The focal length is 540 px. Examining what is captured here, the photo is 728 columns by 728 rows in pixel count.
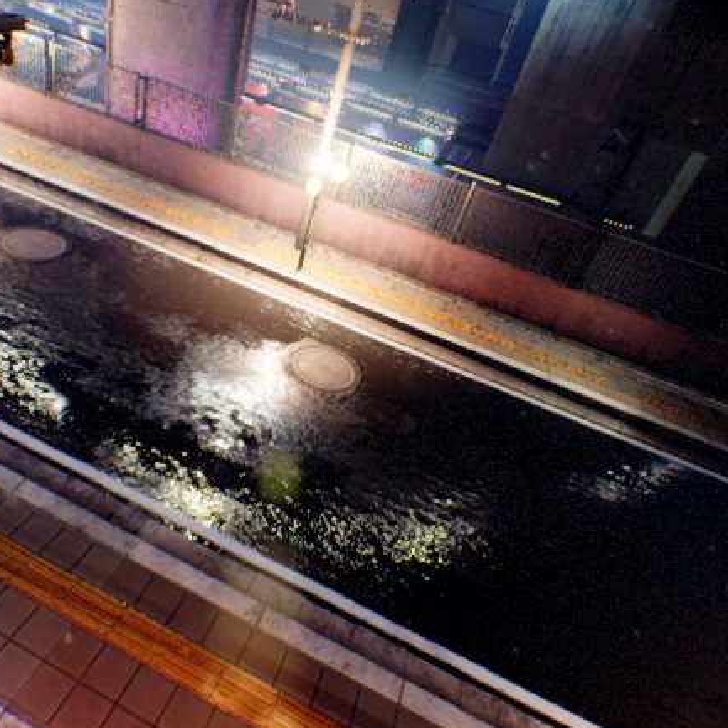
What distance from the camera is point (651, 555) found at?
299 inches

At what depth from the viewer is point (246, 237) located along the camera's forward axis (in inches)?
442

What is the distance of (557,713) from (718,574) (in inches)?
142

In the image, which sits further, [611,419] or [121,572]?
[611,419]

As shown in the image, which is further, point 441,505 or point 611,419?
point 611,419

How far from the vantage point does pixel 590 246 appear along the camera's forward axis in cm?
1058

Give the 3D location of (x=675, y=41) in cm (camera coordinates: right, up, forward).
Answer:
(958, 1016, 1773)

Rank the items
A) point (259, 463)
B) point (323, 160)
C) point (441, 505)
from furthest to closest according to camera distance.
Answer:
point (323, 160), point (441, 505), point (259, 463)

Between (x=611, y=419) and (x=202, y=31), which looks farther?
(x=202, y=31)

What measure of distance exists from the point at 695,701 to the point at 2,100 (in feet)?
56.0

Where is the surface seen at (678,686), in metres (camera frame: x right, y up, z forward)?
(3.18, -3.31, 6.15)

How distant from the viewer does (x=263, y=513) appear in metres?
6.12

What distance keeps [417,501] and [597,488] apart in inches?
119

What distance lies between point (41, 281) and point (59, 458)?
154 inches

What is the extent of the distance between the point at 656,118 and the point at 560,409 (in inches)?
559

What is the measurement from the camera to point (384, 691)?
4838 mm

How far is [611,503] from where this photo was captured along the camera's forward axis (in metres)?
8.21

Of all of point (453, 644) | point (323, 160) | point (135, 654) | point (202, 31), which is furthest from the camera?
point (202, 31)

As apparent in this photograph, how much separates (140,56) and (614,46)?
588 inches

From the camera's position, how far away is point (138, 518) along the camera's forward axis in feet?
18.1

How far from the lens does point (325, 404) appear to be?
7986 mm

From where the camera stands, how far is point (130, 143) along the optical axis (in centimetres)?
1193

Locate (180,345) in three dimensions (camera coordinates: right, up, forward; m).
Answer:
(-2.87, 0.29, 8.03)
